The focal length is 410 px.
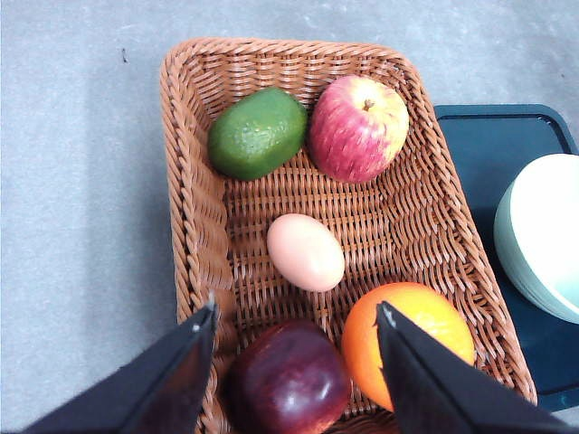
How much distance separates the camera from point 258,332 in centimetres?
27.7

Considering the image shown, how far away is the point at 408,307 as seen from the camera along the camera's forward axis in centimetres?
24.4

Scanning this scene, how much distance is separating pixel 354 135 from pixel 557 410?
253 mm

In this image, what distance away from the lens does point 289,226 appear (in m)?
0.274

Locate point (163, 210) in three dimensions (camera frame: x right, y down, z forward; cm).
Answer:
(-10.3, -0.5, 30.7)

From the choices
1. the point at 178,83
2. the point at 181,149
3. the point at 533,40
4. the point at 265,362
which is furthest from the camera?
the point at 533,40

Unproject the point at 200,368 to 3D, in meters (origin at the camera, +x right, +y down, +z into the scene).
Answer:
(-0.026, 0.039, 0.105)

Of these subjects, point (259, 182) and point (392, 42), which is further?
point (392, 42)

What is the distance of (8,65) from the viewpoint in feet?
1.075

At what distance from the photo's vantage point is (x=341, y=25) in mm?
427

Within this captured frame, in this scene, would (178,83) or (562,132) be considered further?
(562,132)

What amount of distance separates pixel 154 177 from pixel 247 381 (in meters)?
0.175

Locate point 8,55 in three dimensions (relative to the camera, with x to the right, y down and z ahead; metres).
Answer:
(-0.236, -0.130, 0.331)

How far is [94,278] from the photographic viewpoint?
0.278 meters

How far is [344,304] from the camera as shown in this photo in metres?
0.298

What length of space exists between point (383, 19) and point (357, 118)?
0.745 ft

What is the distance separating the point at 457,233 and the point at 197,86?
0.704 ft

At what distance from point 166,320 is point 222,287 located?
0.048m

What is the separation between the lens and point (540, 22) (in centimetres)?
50.3

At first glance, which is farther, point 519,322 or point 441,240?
point 519,322

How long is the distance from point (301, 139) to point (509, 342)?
19.2 cm

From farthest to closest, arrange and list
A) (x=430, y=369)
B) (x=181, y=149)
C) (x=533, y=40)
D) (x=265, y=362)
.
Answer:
(x=533, y=40), (x=181, y=149), (x=265, y=362), (x=430, y=369)

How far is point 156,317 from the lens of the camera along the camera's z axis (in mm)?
276
